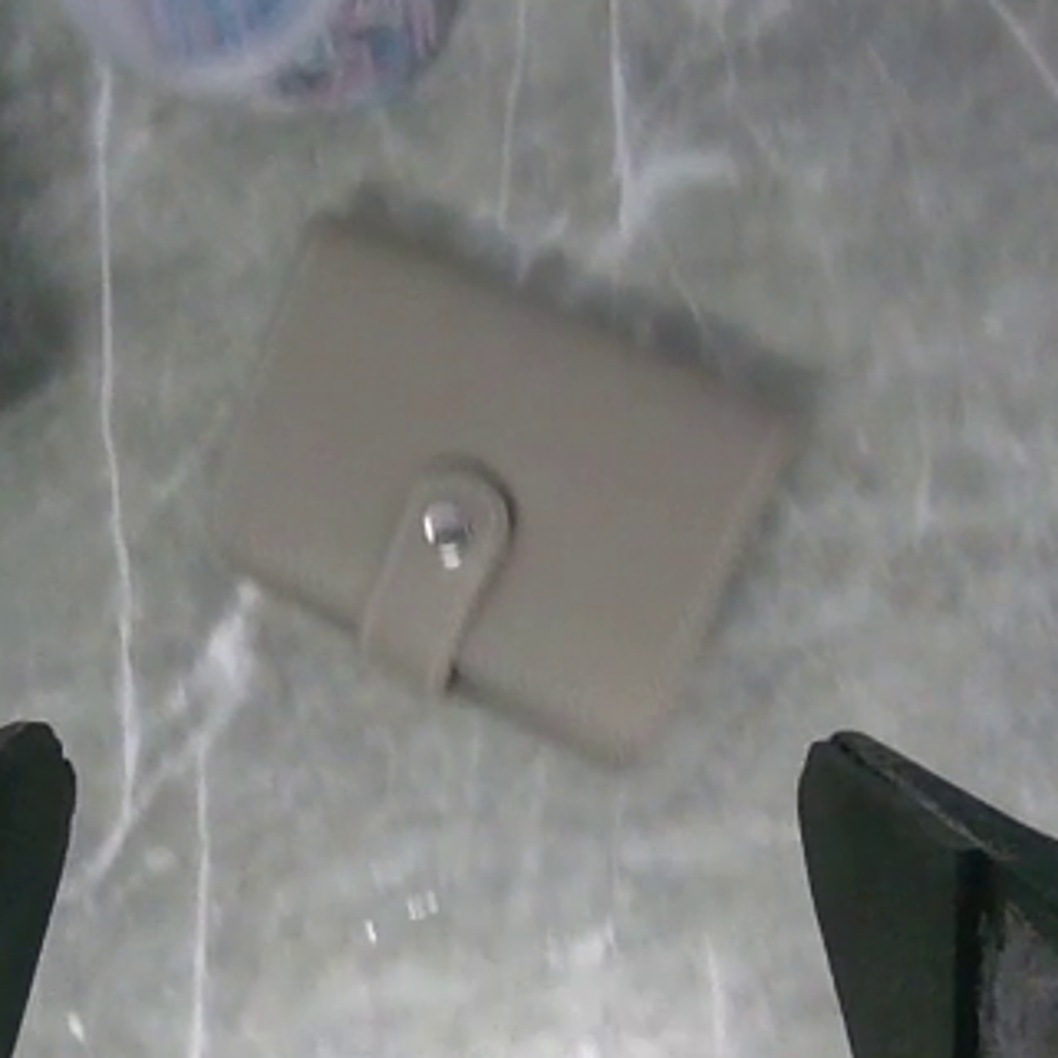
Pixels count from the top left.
how wide is the card holder, more than 2 inches?
Yep
distance from camera to the card holder?
Approximately 9.9 inches
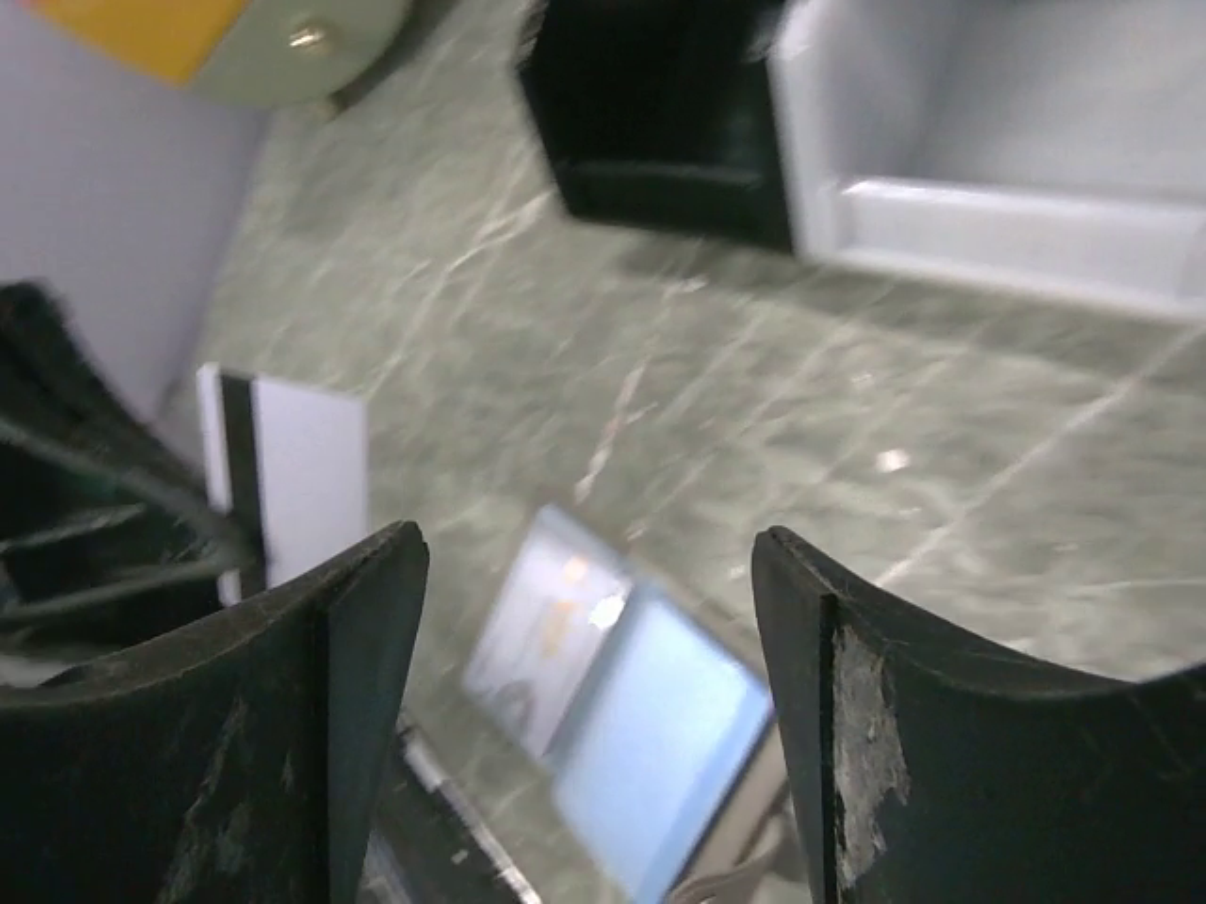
distance from camera to the pale VIP credit card at pixel (568, 588)?
Approximately 12.2 inches
